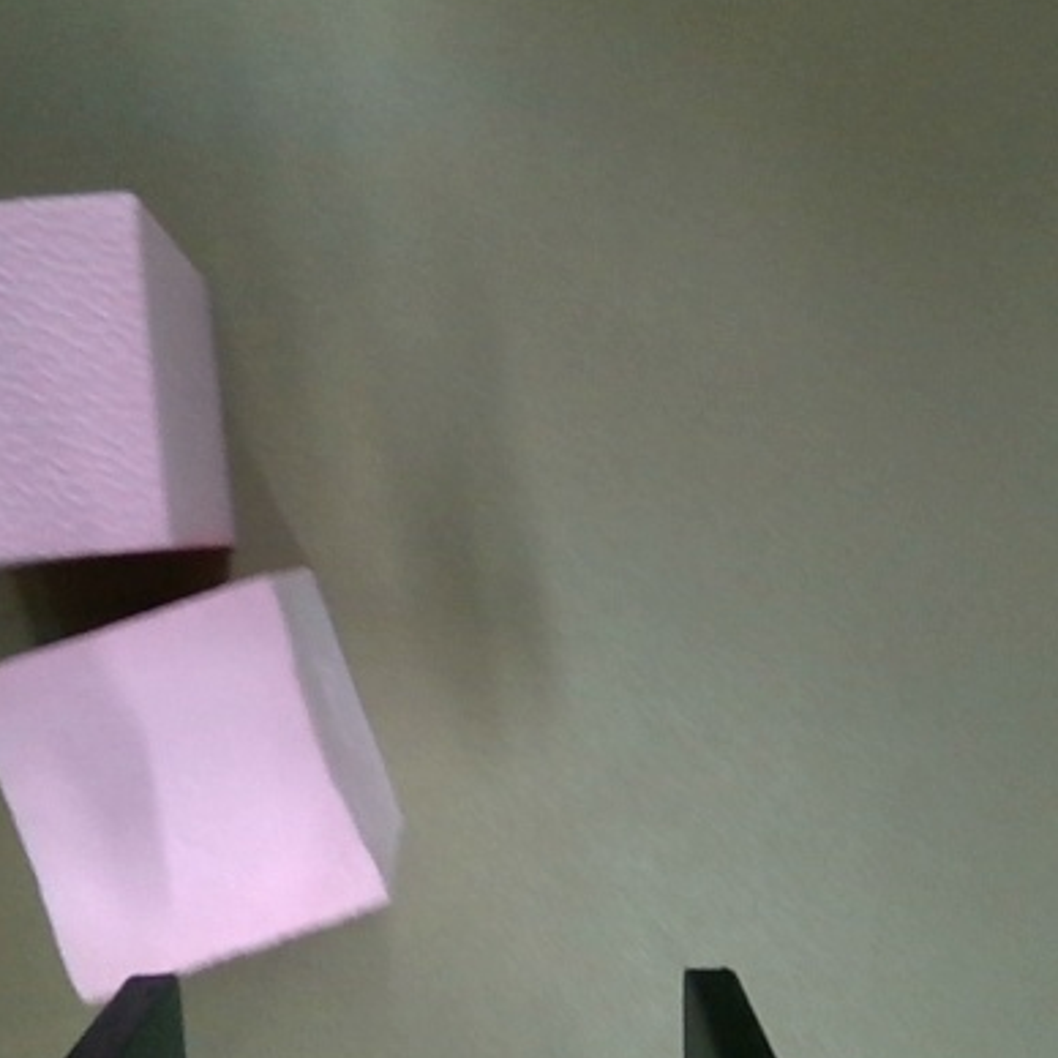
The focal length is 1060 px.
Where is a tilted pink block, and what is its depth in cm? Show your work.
Pixel: (184, 811)
Edge pixels: (133, 619), (247, 949)
Apparent size = √((247 − 133)² + (949 − 619)²) = 349 px
Physical size ≈ 6.2 cm
Distance from the camera = focal length × physical size ÷ apparent size = 1060 × 6.2 ÷ 349 = 18.8 cm
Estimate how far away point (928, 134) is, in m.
0.246
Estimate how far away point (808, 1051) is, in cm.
26.3
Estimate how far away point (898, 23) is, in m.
0.243
